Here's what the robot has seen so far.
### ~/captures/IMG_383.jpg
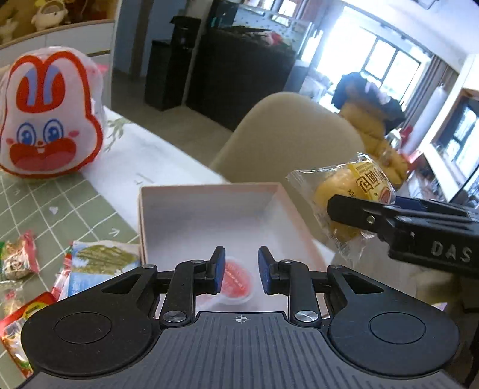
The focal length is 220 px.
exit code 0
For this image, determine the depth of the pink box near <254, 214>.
0.346m
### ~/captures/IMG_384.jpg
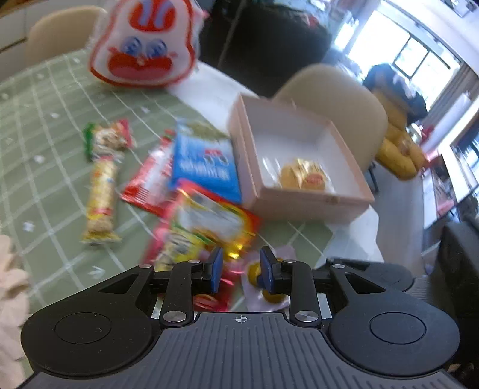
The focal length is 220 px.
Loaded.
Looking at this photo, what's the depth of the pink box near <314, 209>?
0.289m
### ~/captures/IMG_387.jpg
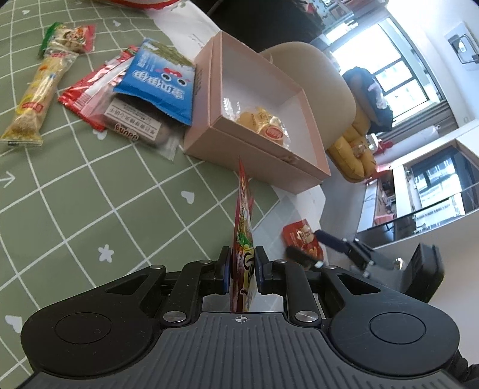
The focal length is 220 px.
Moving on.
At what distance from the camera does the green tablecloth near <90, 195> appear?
0.152m
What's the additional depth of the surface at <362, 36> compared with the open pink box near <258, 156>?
2.750m
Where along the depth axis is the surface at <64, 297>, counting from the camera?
0.111m
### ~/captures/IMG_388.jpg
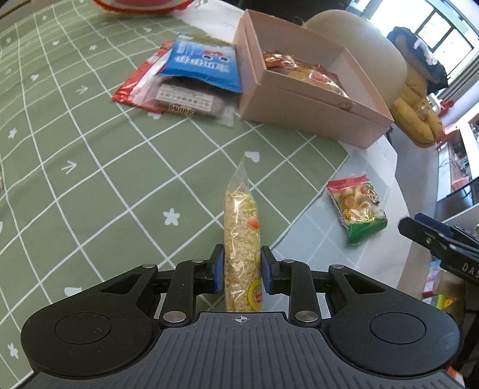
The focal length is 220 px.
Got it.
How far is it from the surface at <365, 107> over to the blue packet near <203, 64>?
0.192m
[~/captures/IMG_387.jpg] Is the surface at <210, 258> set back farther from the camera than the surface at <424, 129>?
no
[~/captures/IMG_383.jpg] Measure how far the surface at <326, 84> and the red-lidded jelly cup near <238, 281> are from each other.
4.284m
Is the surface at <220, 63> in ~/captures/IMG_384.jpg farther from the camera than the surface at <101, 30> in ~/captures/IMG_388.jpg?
yes
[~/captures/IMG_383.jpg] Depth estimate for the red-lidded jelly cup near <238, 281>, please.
0.270m
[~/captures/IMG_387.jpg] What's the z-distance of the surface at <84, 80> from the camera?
0.168m
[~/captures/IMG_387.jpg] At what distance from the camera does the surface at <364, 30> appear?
2.917m
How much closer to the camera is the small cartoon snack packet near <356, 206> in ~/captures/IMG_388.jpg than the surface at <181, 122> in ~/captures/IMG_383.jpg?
1.804m
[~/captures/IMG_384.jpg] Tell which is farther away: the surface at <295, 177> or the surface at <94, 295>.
the surface at <295, 177>
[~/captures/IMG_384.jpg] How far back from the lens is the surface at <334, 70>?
0.639m
